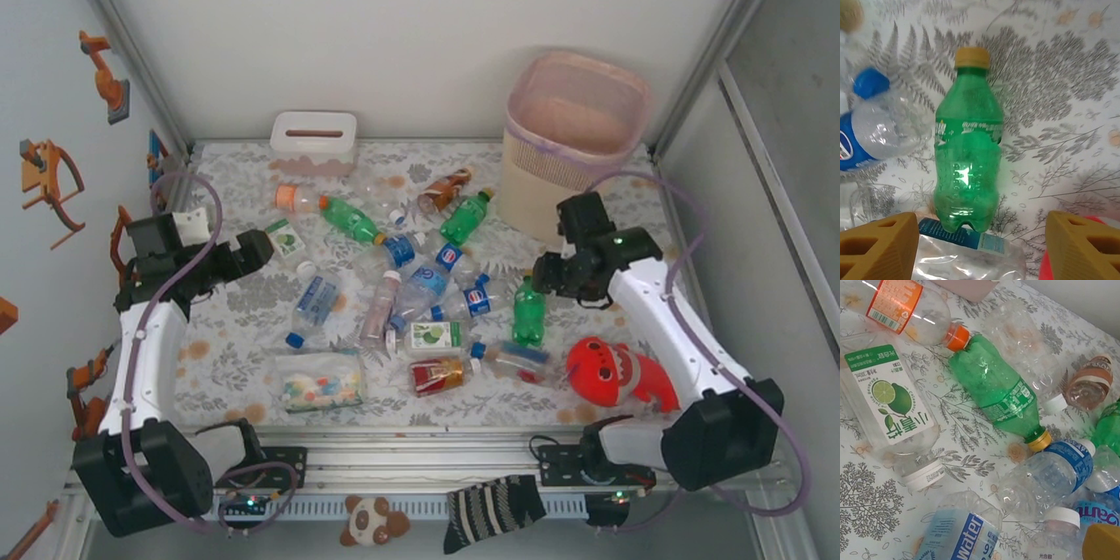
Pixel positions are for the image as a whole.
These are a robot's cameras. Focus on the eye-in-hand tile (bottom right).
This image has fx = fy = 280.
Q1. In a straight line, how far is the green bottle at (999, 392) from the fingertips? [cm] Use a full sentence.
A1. The green bottle at (999, 392) is located 25.3 centimeters from the end effector's fingertips.

